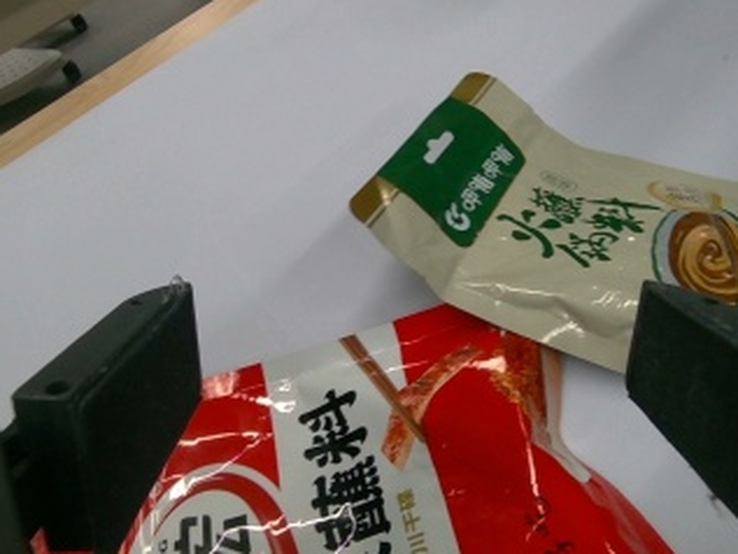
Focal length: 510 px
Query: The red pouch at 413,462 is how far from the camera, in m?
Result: approx. 0.174 meters
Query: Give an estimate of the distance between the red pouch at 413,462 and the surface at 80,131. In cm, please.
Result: approx. 33.4 centimeters
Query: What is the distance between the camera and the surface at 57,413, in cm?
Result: approx. 6.1 centimeters
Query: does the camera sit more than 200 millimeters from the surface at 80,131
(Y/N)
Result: Y
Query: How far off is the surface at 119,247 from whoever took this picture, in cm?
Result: approx. 28.1 centimeters
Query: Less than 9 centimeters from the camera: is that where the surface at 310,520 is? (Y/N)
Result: N
